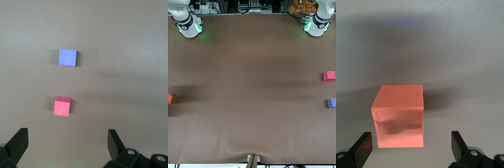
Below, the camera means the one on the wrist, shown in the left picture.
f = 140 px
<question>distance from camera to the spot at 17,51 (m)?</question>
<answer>0.538 m, roughly.</answer>
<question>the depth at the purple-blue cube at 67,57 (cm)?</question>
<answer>About 49.6 cm from the camera.</answer>
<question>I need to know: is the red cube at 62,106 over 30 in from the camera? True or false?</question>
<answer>false</answer>
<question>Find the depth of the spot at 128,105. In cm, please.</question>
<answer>Maybe 60.9 cm.</answer>
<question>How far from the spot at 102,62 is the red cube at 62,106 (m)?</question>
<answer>Just about 0.244 m.</answer>
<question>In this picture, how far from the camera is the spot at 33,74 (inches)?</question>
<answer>Looks like 22.1 in.</answer>
